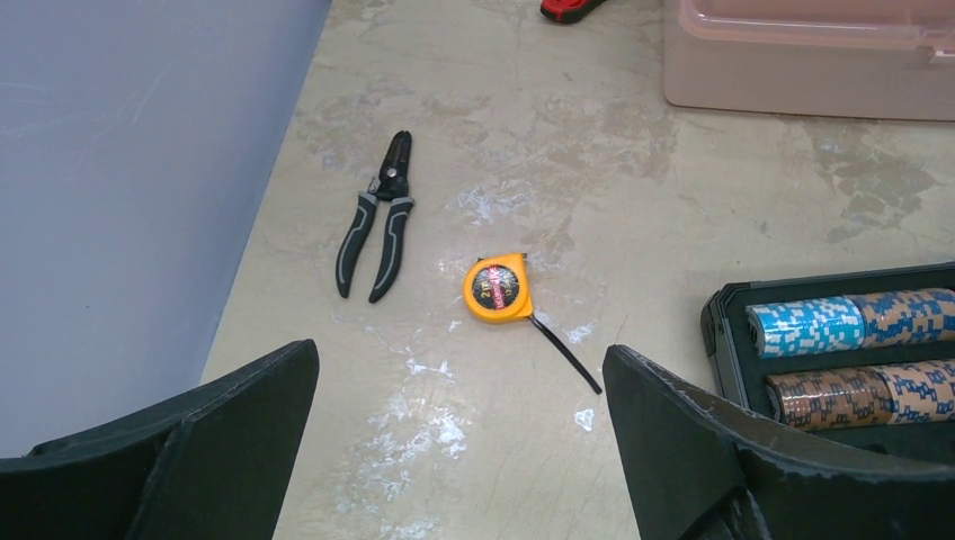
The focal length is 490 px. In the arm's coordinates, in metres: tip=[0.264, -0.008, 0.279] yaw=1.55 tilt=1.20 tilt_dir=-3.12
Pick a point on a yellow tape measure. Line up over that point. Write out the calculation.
Yellow tape measure: at (496, 293)
Where the gripper would land: (505, 417)
Error right in the image ≈ -0.005 m
Error up in the image ≈ 0.100 m
Image right, in the arm's axes = (cos(yaw), sin(yaw)) = (cos(1.55), sin(1.55)) = (0.021, 1.000)
Image up, in the arm's axes = (-sin(yaw), cos(yaw)) = (-1.000, 0.021)
Move = error right · image right + error up · image up = -0.005 · (0.021, 1.000) + 0.100 · (-1.000, 0.021) = (-0.100, -0.003) m
New position = tip + move = (0.264, -0.008) + (-0.100, -0.003) = (0.164, -0.011) m
Distance to move = √((-0.100)² + (-0.003)²) = 0.100 m
Already lined up (within 0.02 m)? 0.100 ≥ 0.02, so no
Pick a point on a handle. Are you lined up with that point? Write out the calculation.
Handle: at (402, 203)
Where the gripper would land: (505, 417)
Error right in the image ≈ -0.093 m
Error up in the image ≈ 0.193 m
Image right, in the arm's axes = (cos(yaw), sin(yaw)) = (cos(1.55), sin(1.55)) = (0.021, 1.000)
Image up, in the arm's axes = (-sin(yaw), cos(yaw)) = (-1.000, 0.021)
Move = error right · image right + error up · image up = -0.093 · (0.021, 1.000) + 0.193 · (-1.000, 0.021) = (-0.195, -0.089) m
New position = tip + move = (0.264, -0.008) + (-0.195, -0.089) = (0.069, -0.097) m
Distance to move = √((-0.195)² + (-0.089)²) = 0.214 m
Lined up (within 0.02 m)? 0.214 ≥ 0.02, so no
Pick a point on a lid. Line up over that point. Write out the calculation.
Lid: at (847, 23)
Where the gripper would land: (505, 417)
Error right in the image ≈ 0.261 m
Error up in the image ≈ 0.265 m
Image right, in the arm's axes = (cos(yaw), sin(yaw)) = (cos(1.55), sin(1.55)) = (0.021, 1.000)
Image up, in the arm's axes = (-sin(yaw), cos(yaw)) = (-1.000, 0.021)
Move = error right · image right + error up · image up = 0.261 · (0.021, 1.000) + 0.265 · (-1.000, 0.021) = (-0.260, 0.267) m
New position = tip + move = (0.264, -0.008) + (-0.260, 0.267) = (0.004, 0.259) m
Distance to move = √((-0.260)² + 0.267²) = 0.373 m
Already lined up (within 0.02 m)? 0.373 ≥ 0.02, so no
